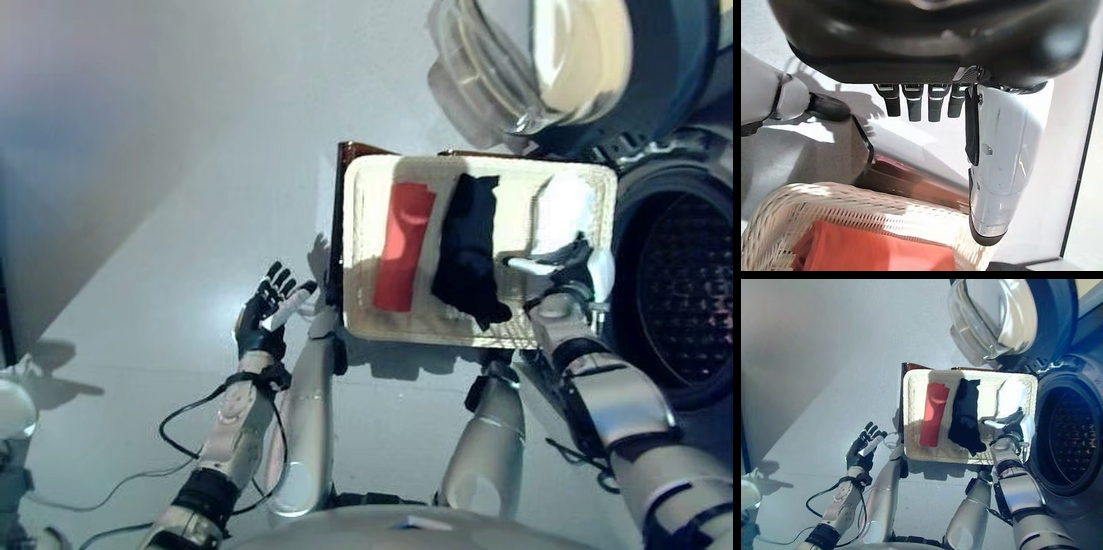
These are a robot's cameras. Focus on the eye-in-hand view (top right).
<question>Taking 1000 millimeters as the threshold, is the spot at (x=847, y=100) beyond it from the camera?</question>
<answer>No</answer>
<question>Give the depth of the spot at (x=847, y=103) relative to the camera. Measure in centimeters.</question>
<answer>55.7 centimeters</answer>
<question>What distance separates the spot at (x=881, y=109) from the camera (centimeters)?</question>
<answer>61.5 centimeters</answer>
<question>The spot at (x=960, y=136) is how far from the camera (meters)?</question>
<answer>0.808 meters</answer>
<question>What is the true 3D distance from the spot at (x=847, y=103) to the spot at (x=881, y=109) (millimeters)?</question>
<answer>106 millimeters</answer>
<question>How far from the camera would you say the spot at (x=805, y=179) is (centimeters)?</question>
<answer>52.8 centimeters</answer>
